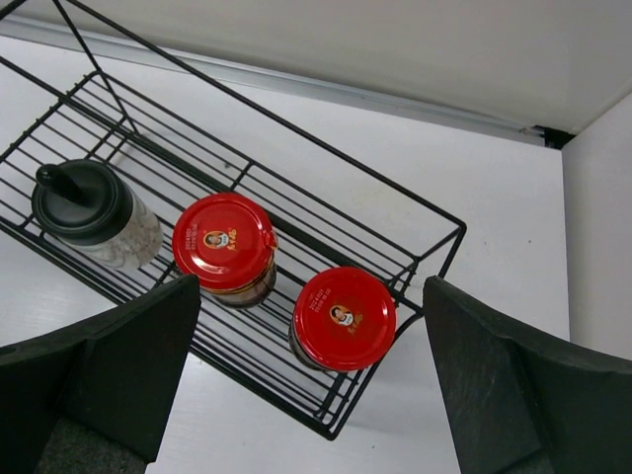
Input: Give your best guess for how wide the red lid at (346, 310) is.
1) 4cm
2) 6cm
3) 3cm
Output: 2
